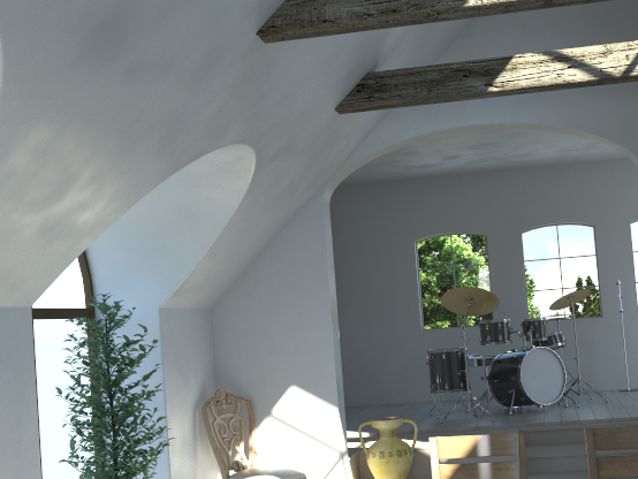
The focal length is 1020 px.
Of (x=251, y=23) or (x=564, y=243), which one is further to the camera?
(x=564, y=243)

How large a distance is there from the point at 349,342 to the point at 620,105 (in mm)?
6392

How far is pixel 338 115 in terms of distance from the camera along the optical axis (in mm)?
7371

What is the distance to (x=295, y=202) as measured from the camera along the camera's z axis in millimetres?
8187

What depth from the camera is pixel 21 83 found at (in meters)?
3.98

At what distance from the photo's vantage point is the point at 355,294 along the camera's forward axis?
13.6 m

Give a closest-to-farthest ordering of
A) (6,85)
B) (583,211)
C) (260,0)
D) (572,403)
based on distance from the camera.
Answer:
(6,85) < (260,0) < (572,403) < (583,211)

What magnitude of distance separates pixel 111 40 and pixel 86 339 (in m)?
3.65

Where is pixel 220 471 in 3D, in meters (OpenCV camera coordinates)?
(-0.81, 1.91, 8.43)

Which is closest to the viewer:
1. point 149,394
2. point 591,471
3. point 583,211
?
point 591,471

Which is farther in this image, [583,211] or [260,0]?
[583,211]

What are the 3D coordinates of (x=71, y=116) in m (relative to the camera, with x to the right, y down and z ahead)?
(-1.06, -0.52, 4.46)

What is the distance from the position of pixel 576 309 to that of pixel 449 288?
166cm

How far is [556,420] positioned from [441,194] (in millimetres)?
4448

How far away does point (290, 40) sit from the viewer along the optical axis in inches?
224

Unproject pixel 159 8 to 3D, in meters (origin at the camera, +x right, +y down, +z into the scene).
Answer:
(-0.67, -0.97, 4.35)

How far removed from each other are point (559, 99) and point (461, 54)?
0.87 meters

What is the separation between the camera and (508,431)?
9487 millimetres

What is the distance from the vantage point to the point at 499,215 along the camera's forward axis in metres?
13.2

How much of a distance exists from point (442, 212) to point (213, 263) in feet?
20.4

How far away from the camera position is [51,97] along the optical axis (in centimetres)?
421

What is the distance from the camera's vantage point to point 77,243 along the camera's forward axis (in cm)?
549

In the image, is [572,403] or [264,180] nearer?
[264,180]
